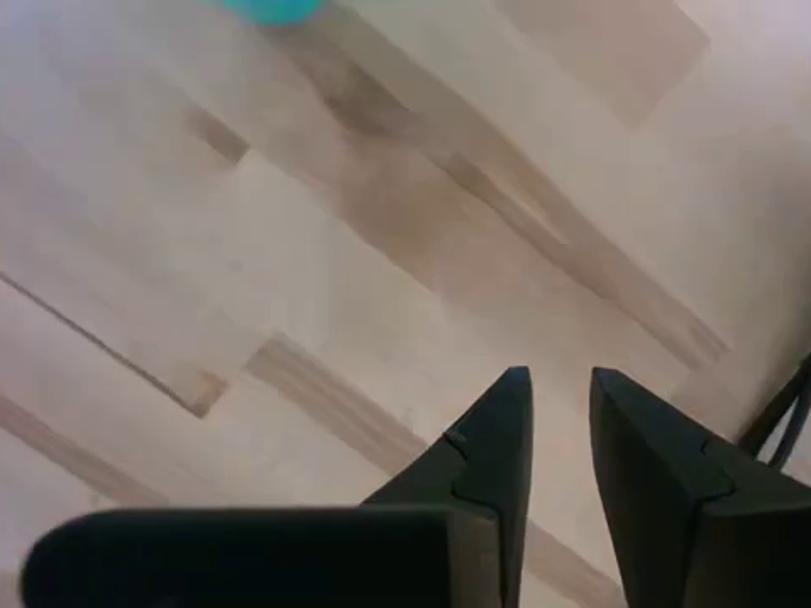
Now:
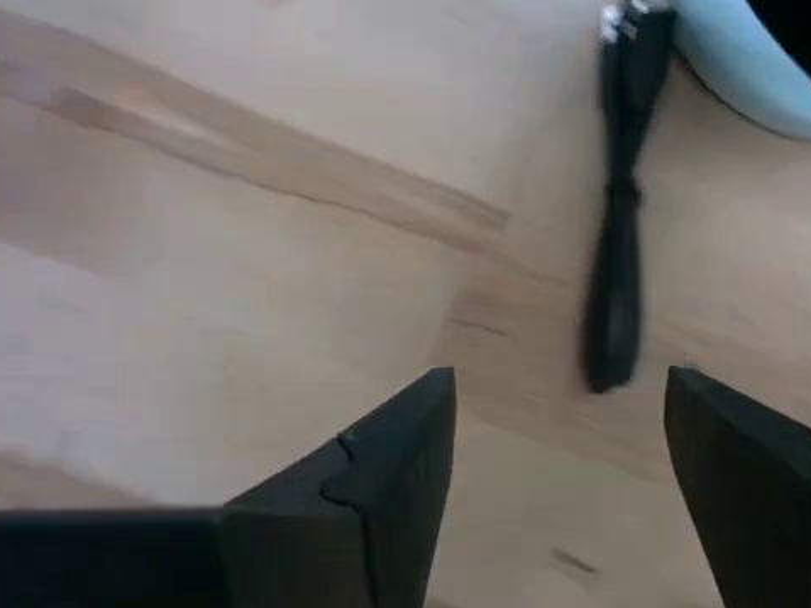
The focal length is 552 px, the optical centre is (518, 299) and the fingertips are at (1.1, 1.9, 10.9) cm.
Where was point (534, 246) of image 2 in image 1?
[735, 379]
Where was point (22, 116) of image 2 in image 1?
[426, 170]
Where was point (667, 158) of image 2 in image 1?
out of view
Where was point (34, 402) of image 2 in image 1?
[397, 383]
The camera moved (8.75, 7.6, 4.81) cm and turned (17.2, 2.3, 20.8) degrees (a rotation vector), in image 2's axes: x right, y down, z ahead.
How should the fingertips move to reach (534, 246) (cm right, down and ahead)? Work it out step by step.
Match in image 1: (735, 379)
Lens distortion: small
With the camera's turn undone = (735, 379) rotated by (-17.2, -2.3, -20.8) degrees = (770, 468)
Parallax in x = 770 − 534 = 236 px
Pixels from centre = 770 − 518 = 252 px
Depth = (focal length × move right − pixels from centre × move ahead) ÷ parallax = (552 × 8.75 − 252 × 4.81) ÷ 236 = (4830 − 1212.12) ÷ 236 = 3617.88 ÷ 236 = 15.3 cm
Right of the camera = (x − centre x) × depth ÷ focal length = (534 − 518) × 15.3 ÷ 552 = 0.4 cm
Down from the camera = (y − centre y) × depth ÷ focal length = (246 − 299) × 15.3 ÷ 552 = -1.5 cm
Offset = (right, down, depth) − fingertips = (0.4, -1.5, 15.3) − (1.1, 1.9, 10.9) = (-0.7, -3.4, 4.4) cm
Between the fingers? no
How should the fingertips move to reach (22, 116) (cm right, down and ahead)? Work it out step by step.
Match in image 1: (426, 170)
Lens distortion: small
With the camera's turn undone = (426, 170) rotated by (-17.2, -2.3, -20.8) degrees = (395, 379)
Parallax in x = 395 − 22 = 373 px
Pixels from centre = 395 − 518 = -123 px
Depth = (focal length × move right − pixels from centre × move ahead) ÷ parallax = (552 × 8.75 − (-123) × 4.81) ÷ 373 = (4830 − (-591.63)) ÷ 373 = 5421.63 ÷ 373 = 14.5 cm
Right of the camera ≈ -13.2 cm
Down from the camera ≈ -4.9 cm
Offset = (right, down, depth) − fingertips = (-13.2, -4.9, 14.5) − (1.1, 1.9, 10.9) = (-14.3, -6.8, 3.6) cm
Between the fingers? no
